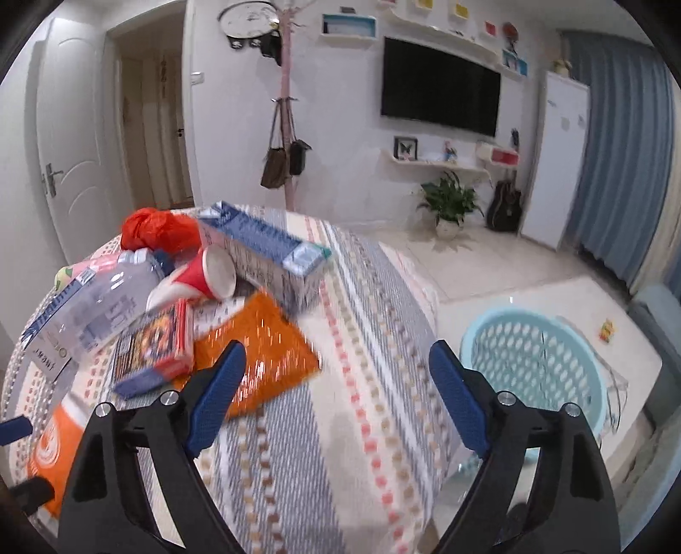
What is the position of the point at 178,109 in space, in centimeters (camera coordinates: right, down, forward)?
(-198.4, -205.7, 226.9)

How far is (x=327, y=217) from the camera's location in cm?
194.9

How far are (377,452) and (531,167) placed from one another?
2904 mm

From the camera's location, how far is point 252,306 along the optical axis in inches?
8.27

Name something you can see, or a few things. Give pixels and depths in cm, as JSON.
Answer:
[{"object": "pale blue plastic basket", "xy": [536, 367], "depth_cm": 36.6}]

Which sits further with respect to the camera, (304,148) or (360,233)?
(360,233)

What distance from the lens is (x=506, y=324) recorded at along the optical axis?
371 mm

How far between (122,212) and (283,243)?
2351 millimetres

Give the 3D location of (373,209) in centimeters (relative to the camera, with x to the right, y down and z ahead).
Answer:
(25.7, -52.1, 198.8)

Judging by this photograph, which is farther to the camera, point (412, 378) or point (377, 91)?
point (377, 91)

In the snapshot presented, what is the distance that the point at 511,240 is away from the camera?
81.39 inches

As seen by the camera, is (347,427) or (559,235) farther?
(559,235)

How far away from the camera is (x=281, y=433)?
0.496 ft

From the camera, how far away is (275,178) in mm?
1409

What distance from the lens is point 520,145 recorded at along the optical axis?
1.843 m

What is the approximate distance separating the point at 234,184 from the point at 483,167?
2.051m

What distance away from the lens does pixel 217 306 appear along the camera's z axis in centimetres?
22.5

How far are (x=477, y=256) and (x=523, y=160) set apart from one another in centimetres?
125.5
